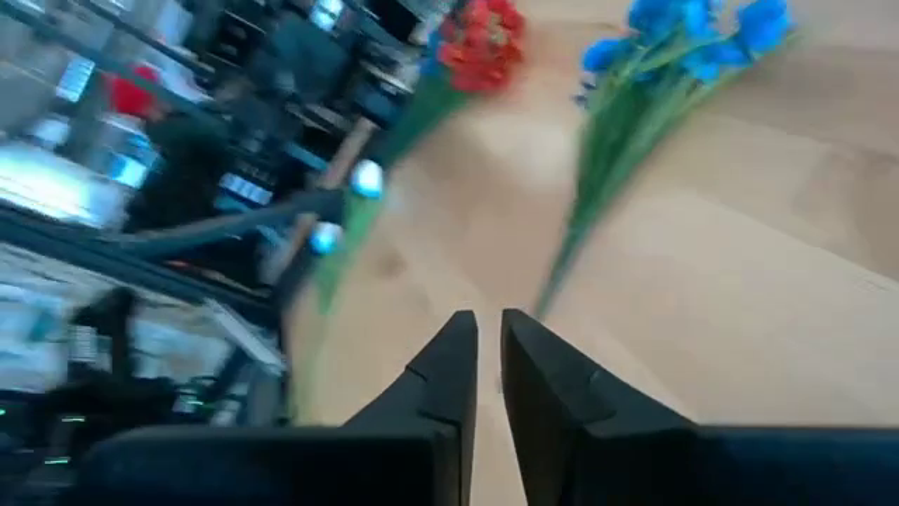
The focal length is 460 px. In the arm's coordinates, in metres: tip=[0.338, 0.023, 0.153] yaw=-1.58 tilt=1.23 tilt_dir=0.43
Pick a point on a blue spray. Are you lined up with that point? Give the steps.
Blue spray: at (674, 44)
Where the gripper would land if it went straight down: (766, 448)
Error right in the picture ≈ 0.050 m (as if seen from straight overhead; perspective puts the point's pixel left of the landing spot)
Error up in the picture ≈ 0.202 m
Picture right, in the arm's axes = (cos(yaw), sin(yaw)) = (cos(-1.58), sin(-1.58)) = (-0.009, -1.000)
Picture up, in the arm's axes = (-sin(yaw), cos(yaw)) = (1.000, -0.009)
Move = error right × picture right + error up × picture up = 0.050 × (-0.009, -1.000) + 0.202 × (1.000, -0.009) = (0.202, -0.052) m
Goal = tip + move = (0.338, 0.023) + (0.202, -0.052) = (0.540, -0.029) m
Length of the move = √(0.202² + (-0.052)²) = 0.209 m
Lined up (within 0.02 m)? 0.209 ≥ 0.02, so no
